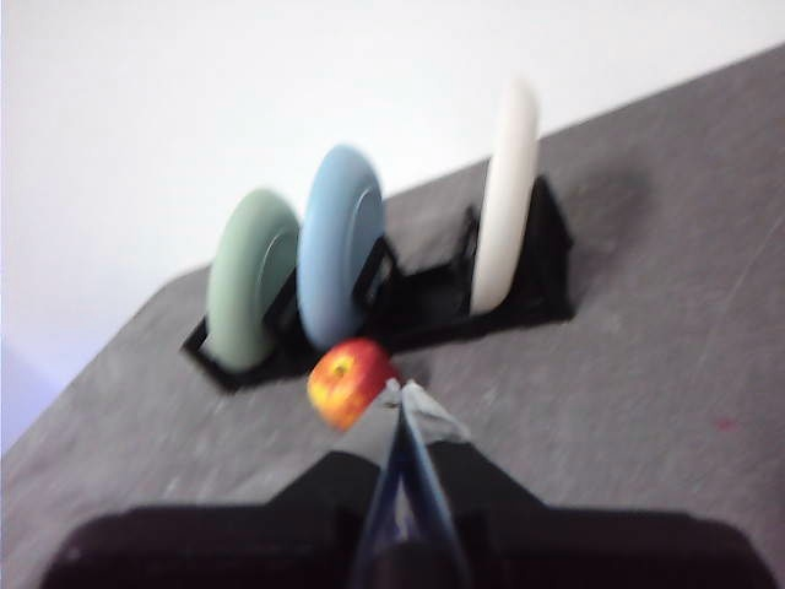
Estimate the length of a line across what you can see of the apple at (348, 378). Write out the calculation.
True span ~ 7.0 cm
Opposite edges: (317, 411), (380, 346)
Span in the image = sqrt((380 - 317)**2 + (411 - 346)**2) = 91 px
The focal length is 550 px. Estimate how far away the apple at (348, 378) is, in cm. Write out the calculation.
Depth = focal length * true span / span in the image = 550 * 7.0 / 91 = 42.3 cm
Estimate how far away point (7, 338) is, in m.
1.300
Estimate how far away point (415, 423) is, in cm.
10.8
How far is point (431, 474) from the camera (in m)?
0.089
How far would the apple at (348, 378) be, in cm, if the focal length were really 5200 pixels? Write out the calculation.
Depth = focal length * true span / span in the image = 5200 * 7.0 / 91 = 400.0 cm
